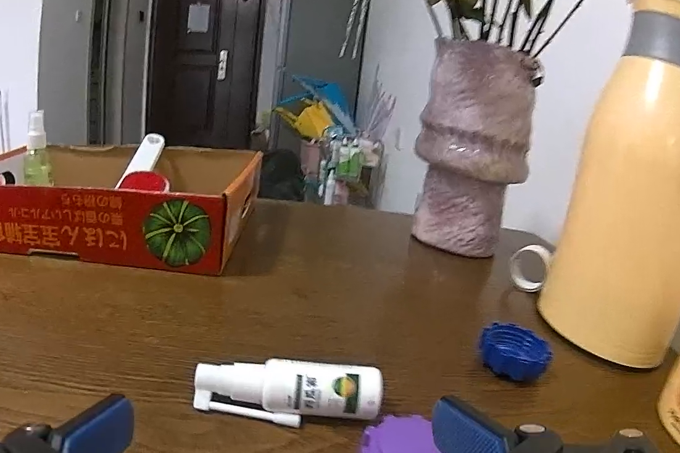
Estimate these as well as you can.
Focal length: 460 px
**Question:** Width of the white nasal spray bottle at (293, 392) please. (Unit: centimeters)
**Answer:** The estimated width of the white nasal spray bottle at (293, 392) is 3.6 cm.

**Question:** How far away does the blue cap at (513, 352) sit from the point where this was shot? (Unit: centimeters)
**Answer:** The blue cap at (513, 352) has a depth from the camera of 29.0 cm.

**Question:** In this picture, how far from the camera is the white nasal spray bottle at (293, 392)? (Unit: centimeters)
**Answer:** The distance from the camera to the white nasal spray bottle at (293, 392) is 22.9 cm.

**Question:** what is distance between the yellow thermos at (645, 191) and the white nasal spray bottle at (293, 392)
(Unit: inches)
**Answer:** In the real scene, the yellow thermos at (645, 191) and the white nasal spray bottle at (293, 392) are separated by 11.7 in, point to point.

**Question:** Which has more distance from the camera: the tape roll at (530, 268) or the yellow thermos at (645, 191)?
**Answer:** Comparing the yellow thermos at (645, 191) with the tape roll at (530, 268), the object at greater depth is the tape roll.

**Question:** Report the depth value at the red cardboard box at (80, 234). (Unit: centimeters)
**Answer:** Along the camera's viewing axis, the red cardboard box at (80, 234) is 37.6 cm out.

